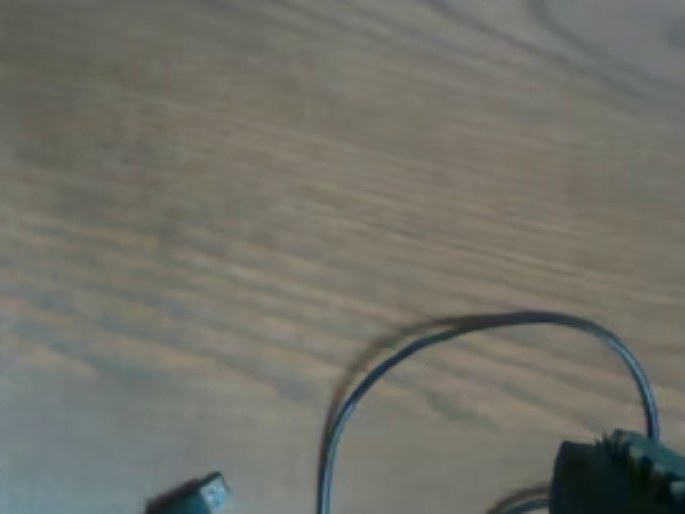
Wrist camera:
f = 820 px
Question: the depth at the point at [585, 1], in cm?
Answer: 51.5 centimeters.

Question: Which has the larger depth value, the point at [243, 462] or the point at [656, 366]?
Answer: The point at [656, 366].

Question: Please give distance of the point at [243, 462] from the point at [656, 366]. Report lengths in cm.
Answer: 24.4 centimeters.

Question: Compute the depth of the point at [44, 124] in camera coordinates. Report lengths in cm.
Answer: 37.5 centimeters.

Question: Which is nearer to the camera, would you say: the point at [671, 356] or the point at [142, 477]?
Answer: The point at [142, 477].

Question: What's the camera's distance to the point at [69, 278], in cm?
Answer: 37.2 centimeters.

Question: Say how far the point at [44, 124] is from the point at [585, 1]. Report lengths in cm.
Answer: 33.3 centimeters.

Question: What's the as-the-crow-flies distance from the point at [671, 356] to the point at [69, 278], in cm?
Answer: 33.8 centimeters.

